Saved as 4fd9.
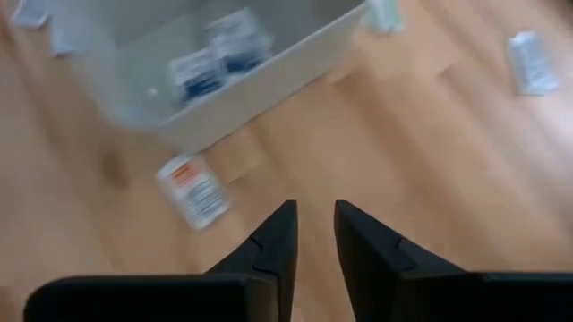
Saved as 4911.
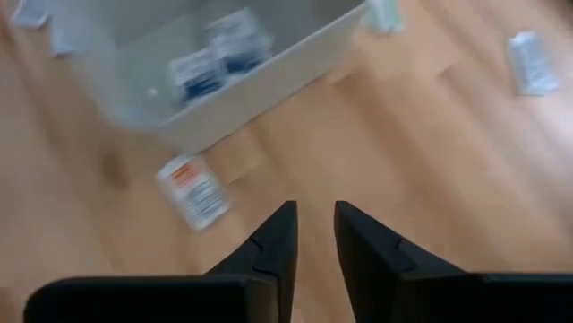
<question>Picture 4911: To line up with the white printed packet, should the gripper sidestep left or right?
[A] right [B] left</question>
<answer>B</answer>
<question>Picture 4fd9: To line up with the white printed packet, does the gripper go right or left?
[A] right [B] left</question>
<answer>B</answer>
